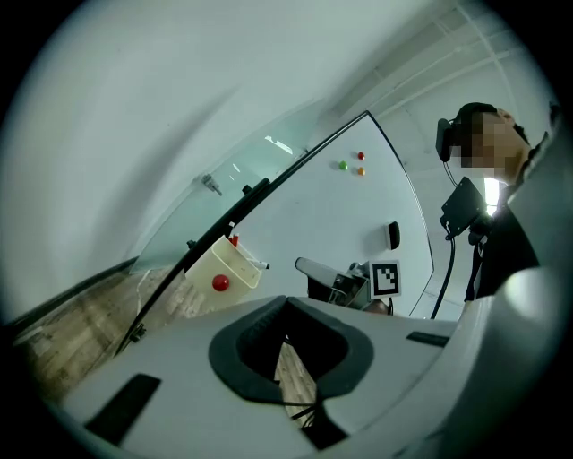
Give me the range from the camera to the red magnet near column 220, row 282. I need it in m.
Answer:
Its depth is about 0.208m.
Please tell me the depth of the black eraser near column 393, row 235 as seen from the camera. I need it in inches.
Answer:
It's 16.6in away.
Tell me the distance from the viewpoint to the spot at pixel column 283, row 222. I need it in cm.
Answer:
Depth: 35.1cm.
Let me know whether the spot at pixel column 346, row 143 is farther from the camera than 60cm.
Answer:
No.
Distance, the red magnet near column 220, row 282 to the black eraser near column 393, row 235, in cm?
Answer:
The distance is about 55.6cm.
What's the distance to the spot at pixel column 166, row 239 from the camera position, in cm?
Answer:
Around 86.0cm.
